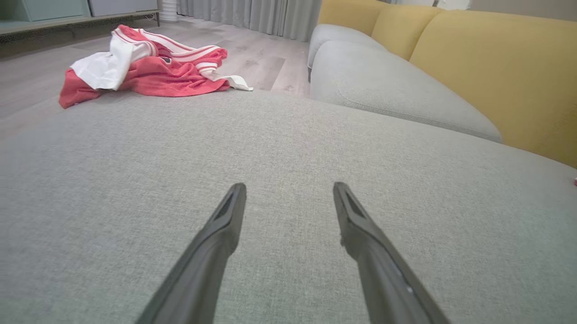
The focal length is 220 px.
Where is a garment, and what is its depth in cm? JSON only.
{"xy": [153, 65], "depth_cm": 33.1}
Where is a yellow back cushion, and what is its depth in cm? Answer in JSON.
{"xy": [499, 56], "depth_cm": 77.2}
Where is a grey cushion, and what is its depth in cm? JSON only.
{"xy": [375, 83], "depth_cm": 69.0}
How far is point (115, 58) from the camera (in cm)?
32.0
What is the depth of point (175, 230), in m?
0.174
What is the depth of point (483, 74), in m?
0.832
